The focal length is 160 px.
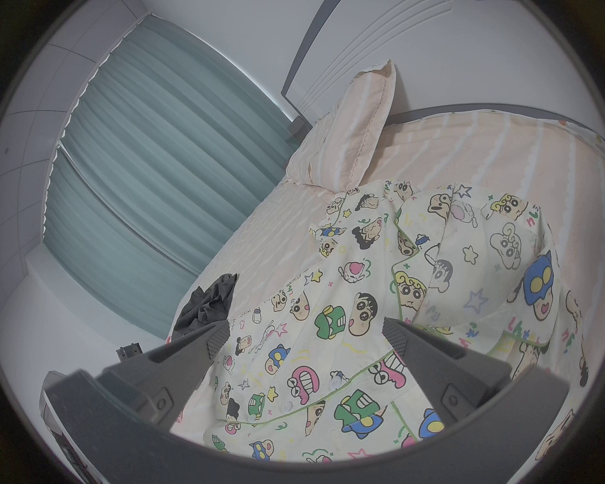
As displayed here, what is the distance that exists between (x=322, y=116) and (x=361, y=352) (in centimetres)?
105.0

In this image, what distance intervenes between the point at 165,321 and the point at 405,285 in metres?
2.588

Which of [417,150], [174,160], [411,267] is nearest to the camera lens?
[411,267]

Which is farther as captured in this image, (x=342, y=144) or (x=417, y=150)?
(x=342, y=144)

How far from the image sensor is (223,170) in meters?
1.267

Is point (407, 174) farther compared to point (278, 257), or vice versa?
point (278, 257)

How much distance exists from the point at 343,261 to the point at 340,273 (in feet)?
0.070

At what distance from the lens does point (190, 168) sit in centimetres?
116.0

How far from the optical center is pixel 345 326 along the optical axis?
193mm

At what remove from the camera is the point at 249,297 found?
0.422m

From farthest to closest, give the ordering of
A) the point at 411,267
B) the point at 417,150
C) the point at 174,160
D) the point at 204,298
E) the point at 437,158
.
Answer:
the point at 174,160 → the point at 204,298 → the point at 417,150 → the point at 437,158 → the point at 411,267

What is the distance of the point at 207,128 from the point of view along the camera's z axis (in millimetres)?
1078

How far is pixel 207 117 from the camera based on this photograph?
1.039 metres

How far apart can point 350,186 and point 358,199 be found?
0.067 m

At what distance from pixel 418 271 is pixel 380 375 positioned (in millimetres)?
122

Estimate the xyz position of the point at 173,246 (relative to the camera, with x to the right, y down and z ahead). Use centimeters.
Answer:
(-128.0, 4.2, 136.7)

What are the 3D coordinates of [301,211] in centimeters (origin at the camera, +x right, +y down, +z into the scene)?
(-0.2, -9.6, 51.3)

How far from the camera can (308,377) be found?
0.578ft

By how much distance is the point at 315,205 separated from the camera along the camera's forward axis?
468 millimetres

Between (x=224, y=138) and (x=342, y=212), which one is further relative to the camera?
(x=224, y=138)

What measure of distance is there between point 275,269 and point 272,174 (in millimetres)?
1247

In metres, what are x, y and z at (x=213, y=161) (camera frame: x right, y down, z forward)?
(-0.759, -0.693, 1.207)

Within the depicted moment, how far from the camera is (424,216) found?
0.191 m
